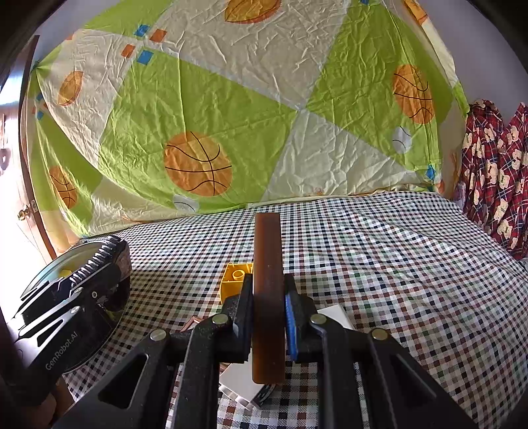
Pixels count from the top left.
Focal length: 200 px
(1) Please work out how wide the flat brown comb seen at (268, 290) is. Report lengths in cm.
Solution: 1.6
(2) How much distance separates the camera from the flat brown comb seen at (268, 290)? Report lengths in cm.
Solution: 10.0
